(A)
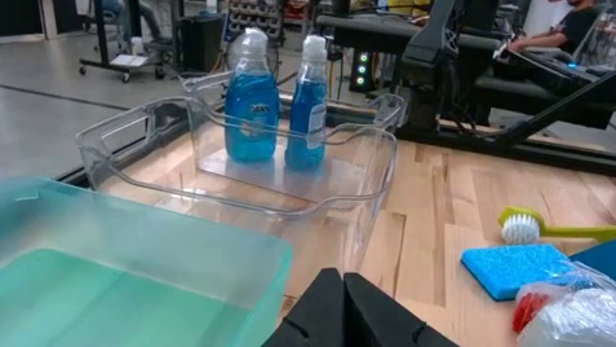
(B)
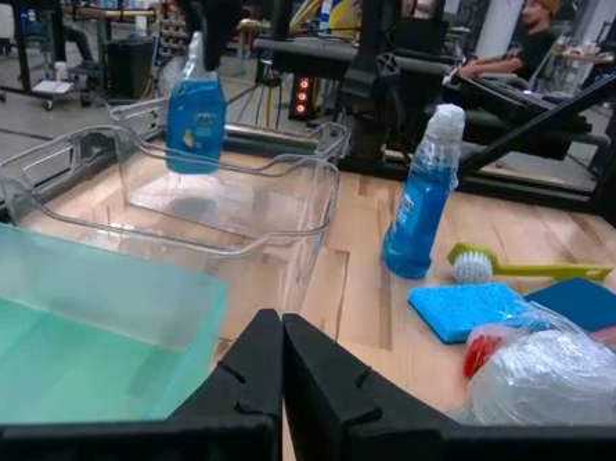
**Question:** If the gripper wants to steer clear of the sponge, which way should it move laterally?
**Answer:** left

